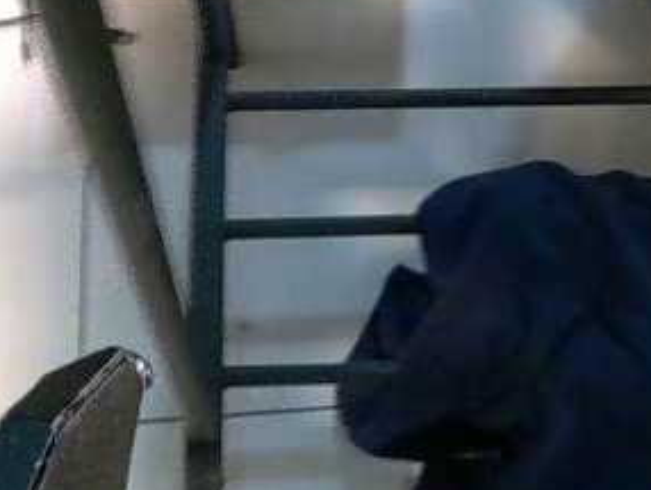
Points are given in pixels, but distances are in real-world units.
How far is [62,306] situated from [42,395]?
0.728 m

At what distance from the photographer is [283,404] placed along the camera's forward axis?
30.03 inches

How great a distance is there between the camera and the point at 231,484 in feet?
2.410

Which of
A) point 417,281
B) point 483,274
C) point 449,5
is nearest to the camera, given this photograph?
point 483,274

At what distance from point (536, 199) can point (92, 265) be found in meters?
0.382

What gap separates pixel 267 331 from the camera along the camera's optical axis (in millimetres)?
787

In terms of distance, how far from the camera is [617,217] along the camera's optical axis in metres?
0.678

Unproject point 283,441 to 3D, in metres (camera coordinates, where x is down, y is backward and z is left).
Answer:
(0.159, -0.750, 0.034)

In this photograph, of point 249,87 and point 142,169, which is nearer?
point 142,169

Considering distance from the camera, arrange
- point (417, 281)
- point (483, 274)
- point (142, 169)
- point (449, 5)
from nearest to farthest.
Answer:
point (142, 169) < point (483, 274) < point (417, 281) < point (449, 5)

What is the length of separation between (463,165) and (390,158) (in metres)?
0.067

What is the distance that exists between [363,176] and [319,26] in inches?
6.63

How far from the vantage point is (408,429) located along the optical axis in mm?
696

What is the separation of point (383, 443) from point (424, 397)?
74 millimetres

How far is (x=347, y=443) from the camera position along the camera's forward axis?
29.54 inches

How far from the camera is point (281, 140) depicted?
857 mm

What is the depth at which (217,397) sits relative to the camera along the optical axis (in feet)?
2.063

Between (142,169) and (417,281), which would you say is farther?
(417,281)

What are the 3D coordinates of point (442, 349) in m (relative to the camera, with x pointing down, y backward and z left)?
(0.073, -0.640, -0.081)

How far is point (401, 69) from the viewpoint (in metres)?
0.890

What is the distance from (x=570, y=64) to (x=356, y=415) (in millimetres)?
411

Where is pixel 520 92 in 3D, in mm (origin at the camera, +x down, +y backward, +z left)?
(-121, -743, -155)

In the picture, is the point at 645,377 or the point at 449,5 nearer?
the point at 645,377
